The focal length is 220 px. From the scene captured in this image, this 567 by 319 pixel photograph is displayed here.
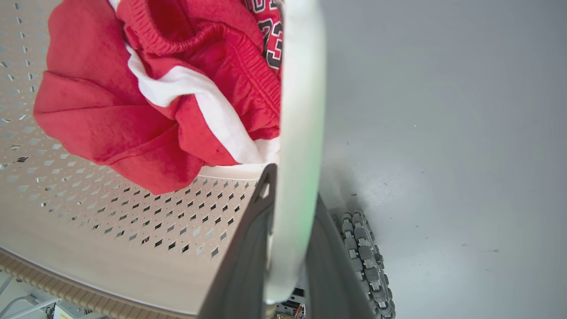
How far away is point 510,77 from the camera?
0.361 m

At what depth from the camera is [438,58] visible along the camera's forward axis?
379mm

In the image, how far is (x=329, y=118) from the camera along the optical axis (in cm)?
45.4

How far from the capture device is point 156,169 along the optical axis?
0.174 meters

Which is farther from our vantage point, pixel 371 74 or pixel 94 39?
pixel 371 74

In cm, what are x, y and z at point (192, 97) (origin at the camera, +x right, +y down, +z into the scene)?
(-6.5, -4.4, 16.0)

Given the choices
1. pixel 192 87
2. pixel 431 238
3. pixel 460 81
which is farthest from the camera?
pixel 431 238

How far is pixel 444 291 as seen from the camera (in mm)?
536

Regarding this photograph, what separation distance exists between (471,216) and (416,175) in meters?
0.157

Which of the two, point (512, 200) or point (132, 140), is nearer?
point (132, 140)

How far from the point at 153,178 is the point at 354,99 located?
1.255ft

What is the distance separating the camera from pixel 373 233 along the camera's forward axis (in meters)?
0.524

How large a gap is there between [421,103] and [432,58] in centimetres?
7.9

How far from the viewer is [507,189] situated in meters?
0.422

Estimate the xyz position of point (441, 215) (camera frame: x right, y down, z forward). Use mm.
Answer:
(355, 130, 471)

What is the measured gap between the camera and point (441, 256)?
50.6 centimetres

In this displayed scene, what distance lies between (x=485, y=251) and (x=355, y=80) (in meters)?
0.494

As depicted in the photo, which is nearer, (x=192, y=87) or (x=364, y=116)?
(x=192, y=87)

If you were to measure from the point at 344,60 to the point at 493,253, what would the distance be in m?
0.550

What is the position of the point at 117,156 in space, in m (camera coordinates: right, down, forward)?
(-0.124, -0.001, 0.162)

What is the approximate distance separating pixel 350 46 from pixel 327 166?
0.245m

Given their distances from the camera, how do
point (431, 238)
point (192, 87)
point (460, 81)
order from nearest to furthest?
point (192, 87), point (460, 81), point (431, 238)

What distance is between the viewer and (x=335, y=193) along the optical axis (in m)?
0.508
